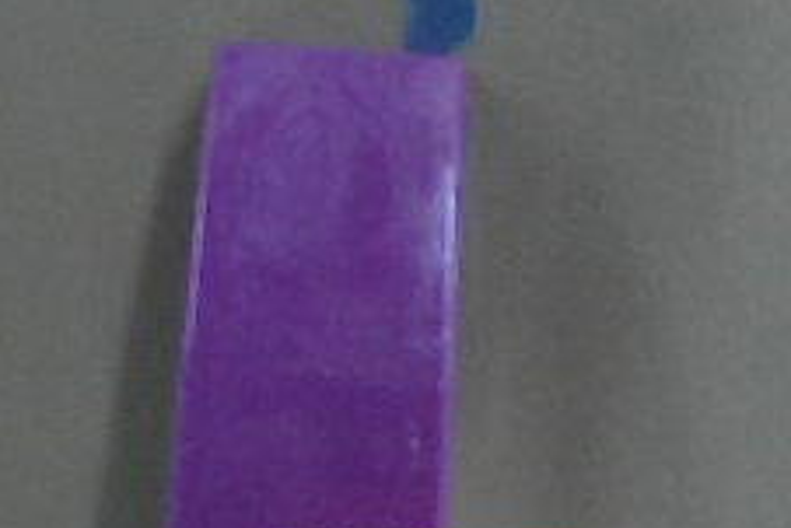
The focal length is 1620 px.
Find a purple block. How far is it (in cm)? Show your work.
Position in the image: (323, 257)
Edges: (177, 460), (445, 481)
Apparent size = sqrt((445 - 177)^2 + (481 - 460)^2) = 269 px
Actual size ≈ 3.0 cm
Distance from the camera = focal length * actual size / apparent size = 1620 * 3.0 / 269 = 18.1 cm
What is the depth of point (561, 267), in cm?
21.9
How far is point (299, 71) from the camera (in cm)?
19.5
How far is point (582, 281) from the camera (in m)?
0.218
